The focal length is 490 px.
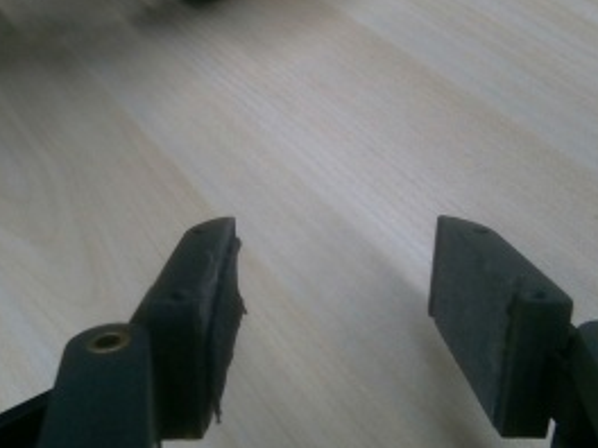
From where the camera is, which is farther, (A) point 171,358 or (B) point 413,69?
(B) point 413,69

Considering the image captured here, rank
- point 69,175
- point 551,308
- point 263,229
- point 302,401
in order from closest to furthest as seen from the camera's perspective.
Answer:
point 551,308 → point 302,401 → point 263,229 → point 69,175

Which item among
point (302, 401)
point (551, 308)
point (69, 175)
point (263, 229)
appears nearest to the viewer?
point (551, 308)

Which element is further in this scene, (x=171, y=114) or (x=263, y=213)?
(x=171, y=114)

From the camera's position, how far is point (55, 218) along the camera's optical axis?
6.71 inches

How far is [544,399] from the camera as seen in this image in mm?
73

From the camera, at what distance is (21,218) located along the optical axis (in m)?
0.173

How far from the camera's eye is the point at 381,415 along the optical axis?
0.125 metres

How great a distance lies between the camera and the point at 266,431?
0.129m

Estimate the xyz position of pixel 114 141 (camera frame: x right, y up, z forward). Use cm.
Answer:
(-6.8, 3.0, 17.9)

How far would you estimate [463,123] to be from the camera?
6.03 inches

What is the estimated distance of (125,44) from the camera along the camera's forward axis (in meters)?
0.199

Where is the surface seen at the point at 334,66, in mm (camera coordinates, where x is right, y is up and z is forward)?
(12, 55, 172)

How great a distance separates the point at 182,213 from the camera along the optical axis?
16.1 centimetres

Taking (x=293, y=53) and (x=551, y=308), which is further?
(x=293, y=53)

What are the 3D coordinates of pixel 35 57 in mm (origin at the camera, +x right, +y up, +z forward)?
(-113, 71, 207)

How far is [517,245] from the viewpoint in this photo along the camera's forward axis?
0.135 m

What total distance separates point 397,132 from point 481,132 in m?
0.025

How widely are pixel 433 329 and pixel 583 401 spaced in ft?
0.220

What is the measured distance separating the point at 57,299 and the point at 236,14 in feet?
0.409

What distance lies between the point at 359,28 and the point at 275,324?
11.0 cm

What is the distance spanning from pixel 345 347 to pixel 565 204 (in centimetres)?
7.2

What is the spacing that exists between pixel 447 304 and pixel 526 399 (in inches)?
0.96
